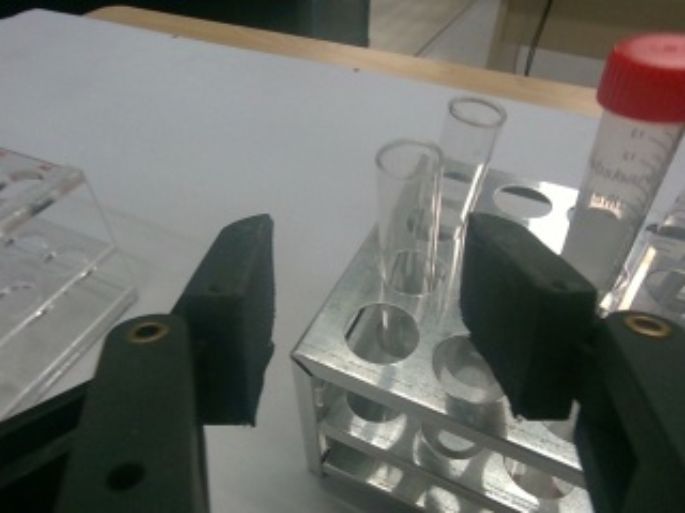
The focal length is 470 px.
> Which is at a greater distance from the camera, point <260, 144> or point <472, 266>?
point <260, 144>
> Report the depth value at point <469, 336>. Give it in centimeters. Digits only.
10.9
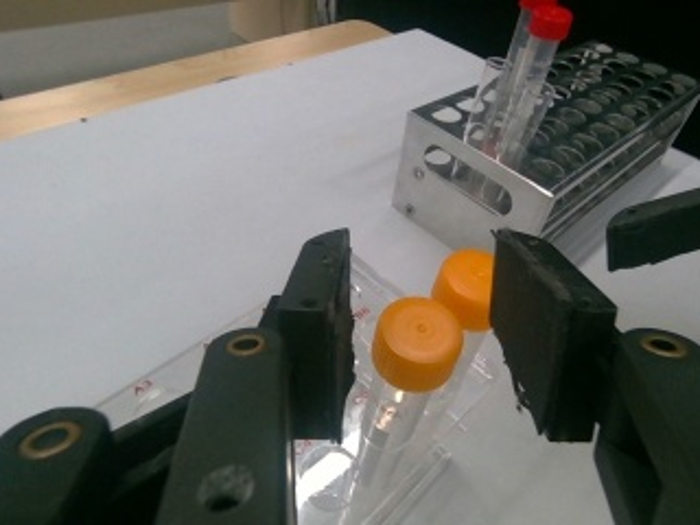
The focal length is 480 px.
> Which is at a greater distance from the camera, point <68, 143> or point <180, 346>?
point <68, 143>
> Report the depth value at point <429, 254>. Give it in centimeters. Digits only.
30.4
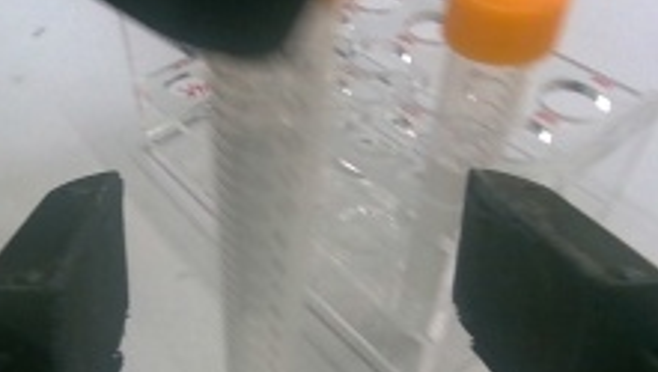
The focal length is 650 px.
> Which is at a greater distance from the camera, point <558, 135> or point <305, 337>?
point <305, 337>
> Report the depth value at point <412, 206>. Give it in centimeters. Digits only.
15.8
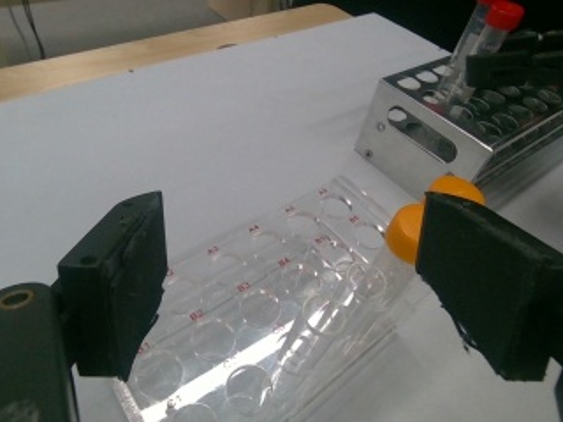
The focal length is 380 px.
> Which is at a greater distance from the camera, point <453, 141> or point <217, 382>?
point <453, 141>
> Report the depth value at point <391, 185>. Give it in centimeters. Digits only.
33.8
